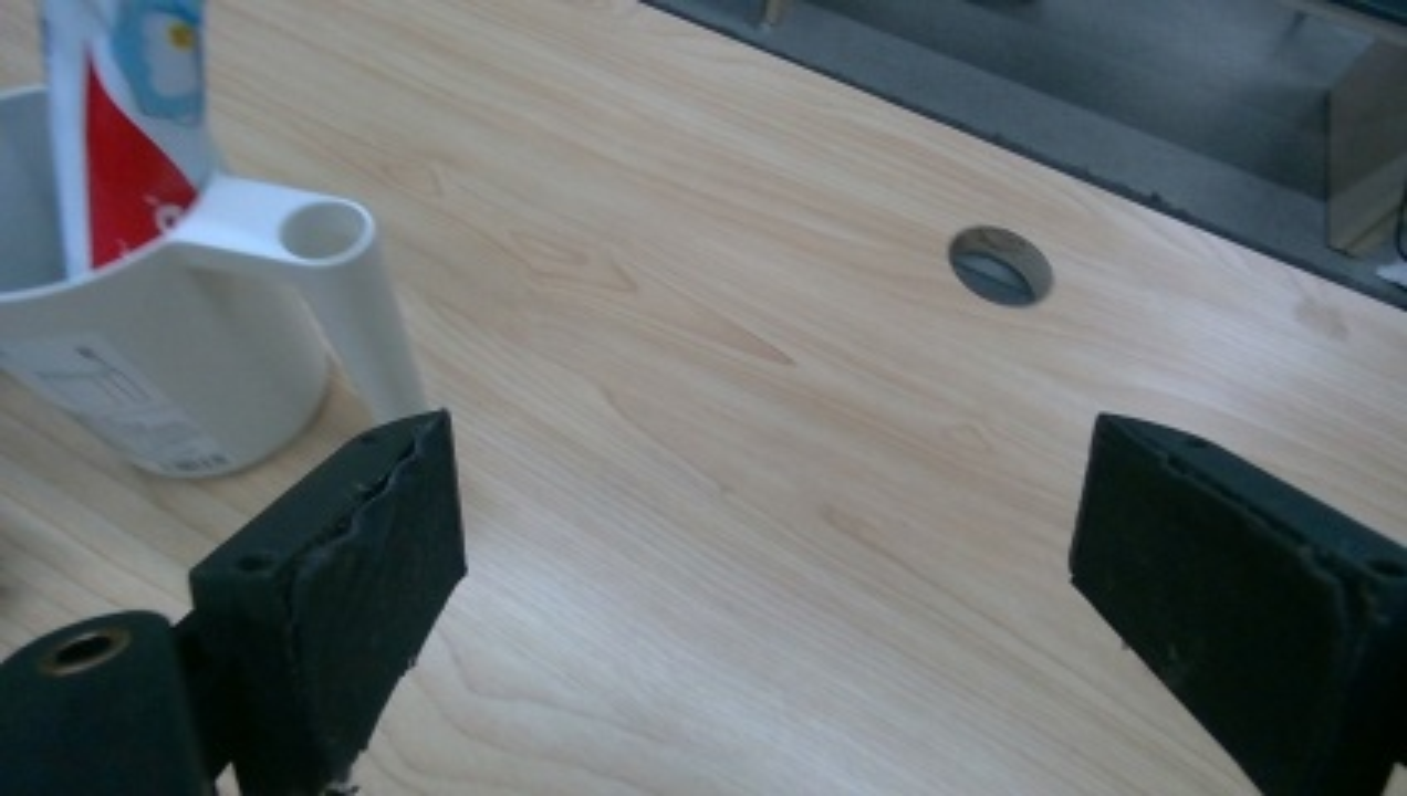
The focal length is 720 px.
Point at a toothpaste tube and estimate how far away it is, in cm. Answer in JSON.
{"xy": [124, 48], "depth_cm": 15.0}
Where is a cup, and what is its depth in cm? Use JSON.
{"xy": [167, 346], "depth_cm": 18.4}
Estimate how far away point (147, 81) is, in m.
0.155
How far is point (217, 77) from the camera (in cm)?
34.6
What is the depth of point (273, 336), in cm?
21.6
